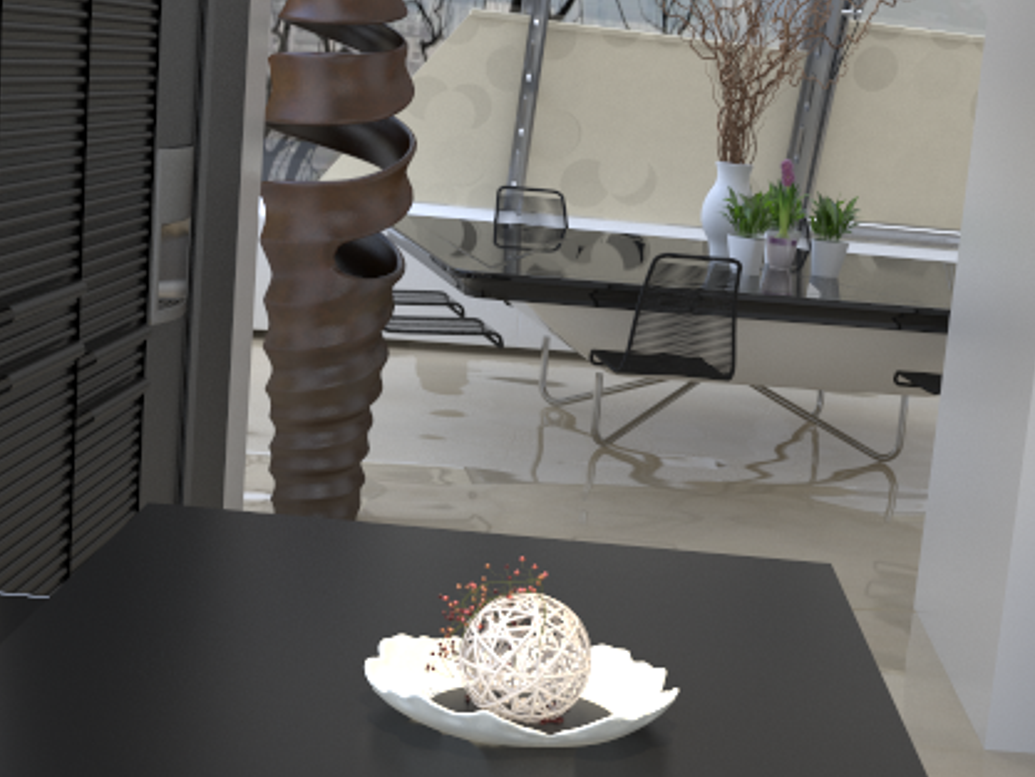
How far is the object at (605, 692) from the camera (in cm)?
238.4
